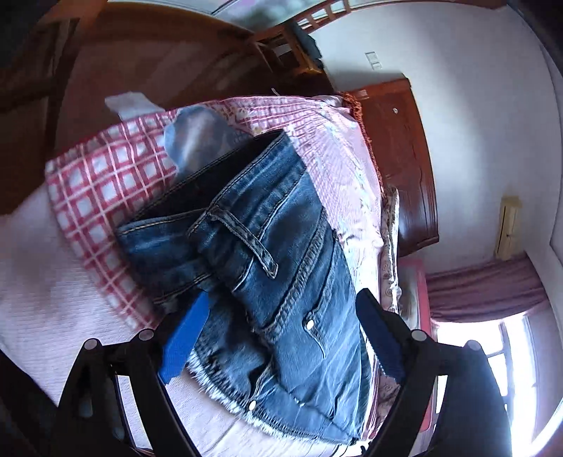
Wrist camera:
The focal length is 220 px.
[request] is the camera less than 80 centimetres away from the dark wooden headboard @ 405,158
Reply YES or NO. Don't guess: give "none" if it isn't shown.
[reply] NO.
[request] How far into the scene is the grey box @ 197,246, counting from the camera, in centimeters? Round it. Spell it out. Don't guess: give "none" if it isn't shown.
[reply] none
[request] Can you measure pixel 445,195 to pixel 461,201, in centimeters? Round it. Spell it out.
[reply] Twenty-one centimetres.
